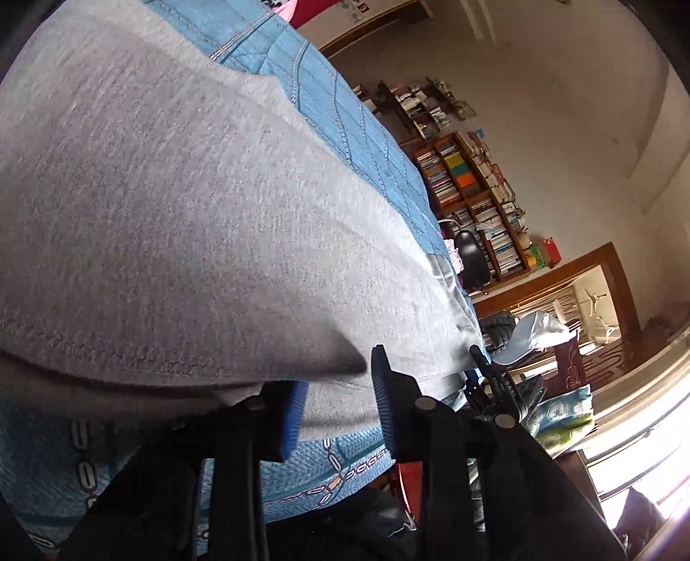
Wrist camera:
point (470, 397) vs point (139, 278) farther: point (470, 397)
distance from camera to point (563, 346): 0.588 m
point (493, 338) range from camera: 3.424 m
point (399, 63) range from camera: 3.081 m
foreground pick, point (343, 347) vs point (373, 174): point (343, 347)
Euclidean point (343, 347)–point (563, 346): 0.815 m
